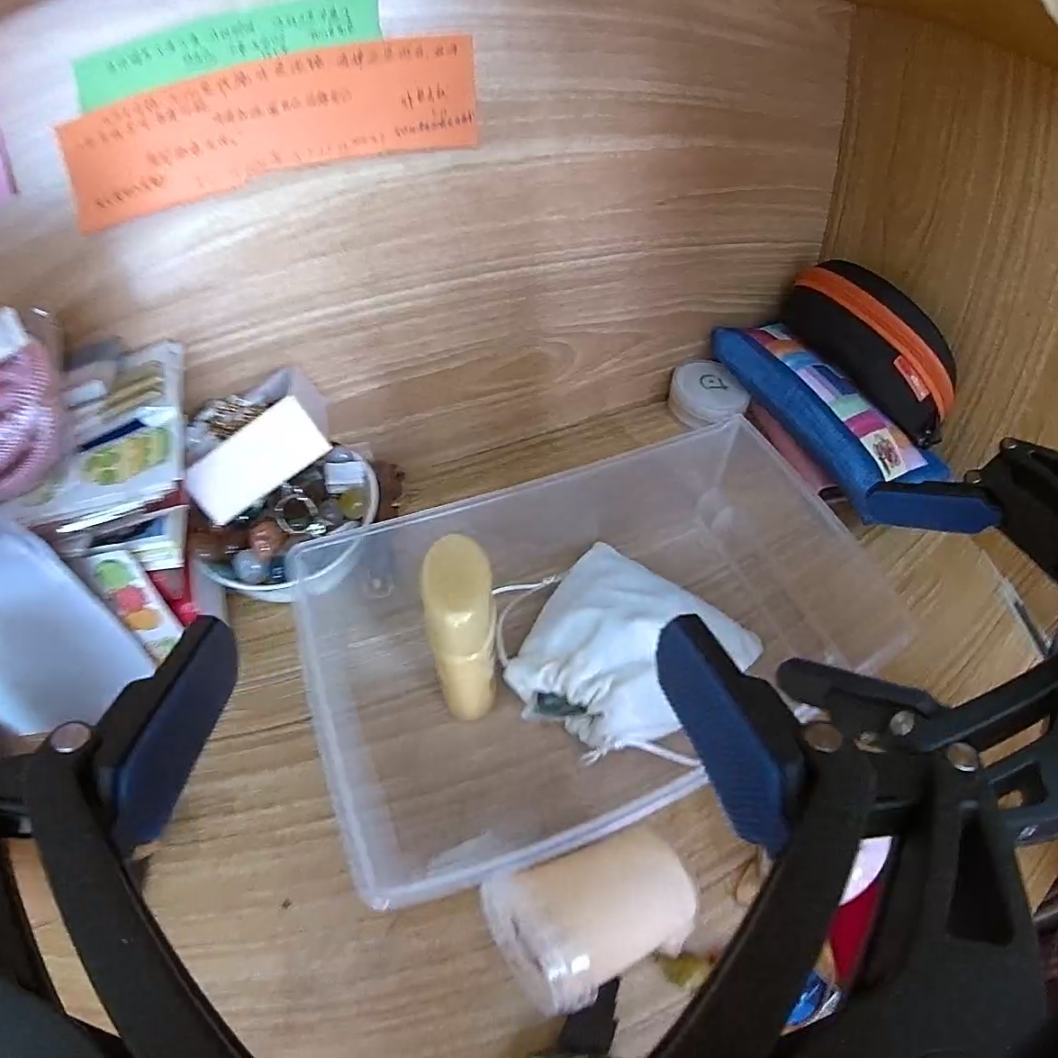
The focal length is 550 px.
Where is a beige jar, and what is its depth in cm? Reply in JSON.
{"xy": [593, 906], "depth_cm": 13.8}
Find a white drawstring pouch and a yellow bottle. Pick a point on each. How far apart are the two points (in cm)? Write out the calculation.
White drawstring pouch: pixel (616, 654), depth ≈ 22.2 cm
Yellow bottle: pixel (460, 627), depth ≈ 18.1 cm
Offset across the image ≈ 7.3 cm
Depth offset = 22.2 - 18.1 = 4.1 cm
Distance = √(offset across the image² + depth offset²) = √(7.3² + 4.1²) = 8.4 cm
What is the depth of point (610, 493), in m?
0.282
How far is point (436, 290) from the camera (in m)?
0.304
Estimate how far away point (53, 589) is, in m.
0.184
